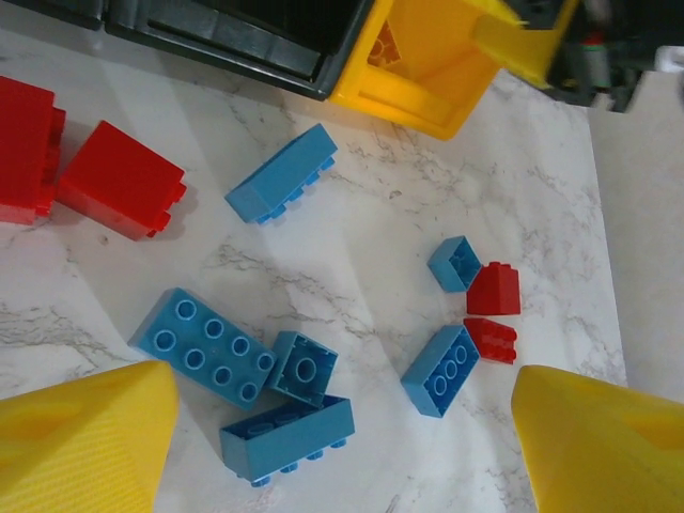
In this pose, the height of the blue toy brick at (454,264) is 2.3 centimeters.
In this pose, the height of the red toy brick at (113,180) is 3.2 centimeters.
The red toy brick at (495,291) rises 3.2 centimeters from the work surface.
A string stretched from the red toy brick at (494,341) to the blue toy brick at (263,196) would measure 23.3 centimeters.
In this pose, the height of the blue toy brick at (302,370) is 2.3 centimeters.
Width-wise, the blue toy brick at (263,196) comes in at 2.5 centimeters.
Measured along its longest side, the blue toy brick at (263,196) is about 6.8 centimeters.
